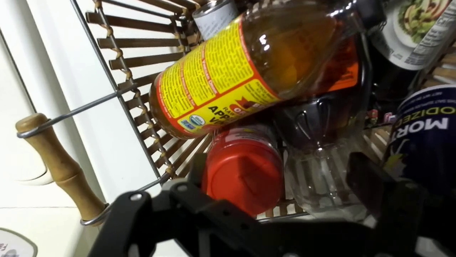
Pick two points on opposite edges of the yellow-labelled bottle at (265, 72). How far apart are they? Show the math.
Actual size ≈ 6.5 cm
Opposite edges: (229, 23), (285, 100)
Apparent size = √((285 − 229)² + (100 − 23)²) = 95 px
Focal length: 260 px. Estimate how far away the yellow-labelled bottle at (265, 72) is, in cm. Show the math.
Distance = focal length × actual size ÷ apparent size = 260 × 6.5 ÷ 95 = 17.8 cm
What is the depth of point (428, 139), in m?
0.19
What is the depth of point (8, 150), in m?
0.36
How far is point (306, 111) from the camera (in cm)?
22.1
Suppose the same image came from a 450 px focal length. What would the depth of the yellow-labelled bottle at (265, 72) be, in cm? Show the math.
Distance = focal length × actual size ÷ apparent size = 450 × 6.5 ÷ 95 = 30.8 cm
